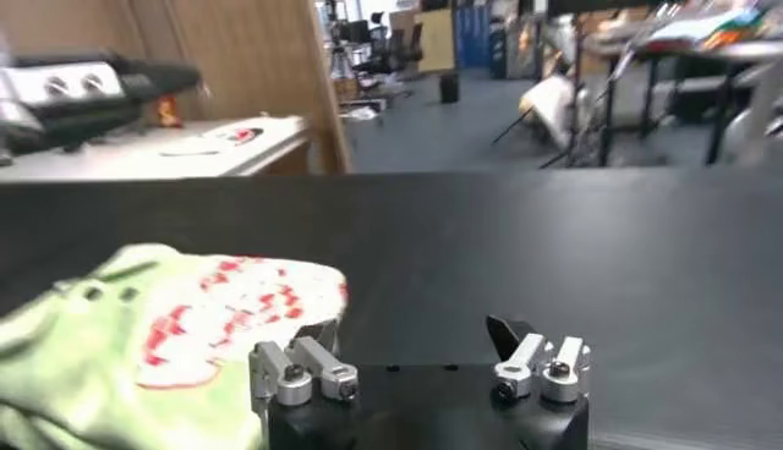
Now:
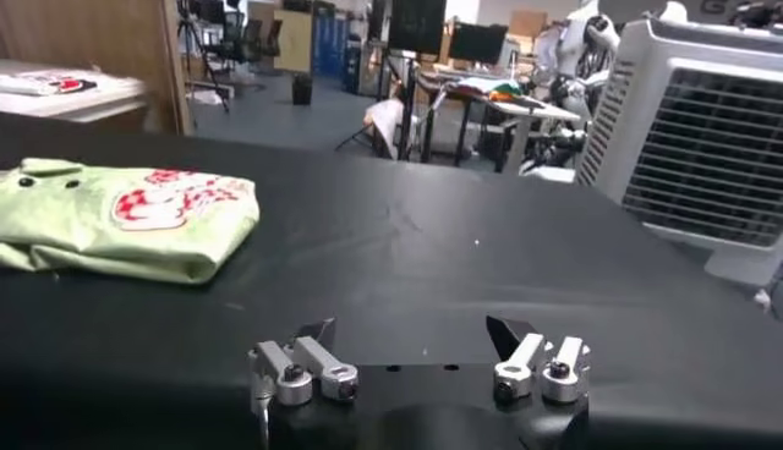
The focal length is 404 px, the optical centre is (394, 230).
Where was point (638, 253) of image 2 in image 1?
out of view
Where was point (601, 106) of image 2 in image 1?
out of view
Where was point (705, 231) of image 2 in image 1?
out of view
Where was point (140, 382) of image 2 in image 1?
out of view
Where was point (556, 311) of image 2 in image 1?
out of view
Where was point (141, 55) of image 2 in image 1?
[300, 90]
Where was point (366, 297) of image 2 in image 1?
out of view
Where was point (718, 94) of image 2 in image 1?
out of view
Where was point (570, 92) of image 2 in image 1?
out of view
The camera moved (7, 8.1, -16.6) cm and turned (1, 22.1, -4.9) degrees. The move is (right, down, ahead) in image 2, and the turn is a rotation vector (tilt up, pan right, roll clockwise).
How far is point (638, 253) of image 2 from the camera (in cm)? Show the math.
In image 1: out of view, so can't triangulate
Depth ≈ 55.4 cm
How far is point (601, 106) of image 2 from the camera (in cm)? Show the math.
In image 1: out of view, so can't triangulate
Depth ≈ 142.2 cm
